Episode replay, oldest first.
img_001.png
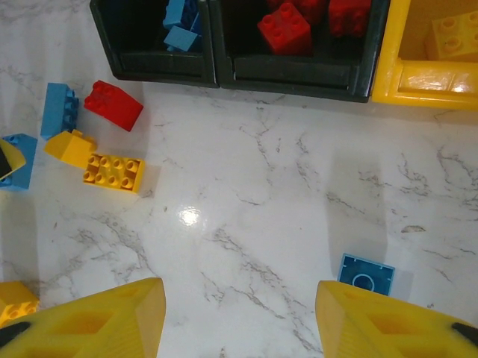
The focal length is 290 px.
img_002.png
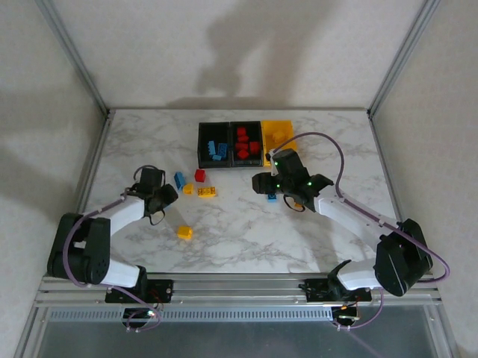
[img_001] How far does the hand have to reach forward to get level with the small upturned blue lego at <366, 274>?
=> 7.7 cm
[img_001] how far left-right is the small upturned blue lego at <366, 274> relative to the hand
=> right by 8.0 cm
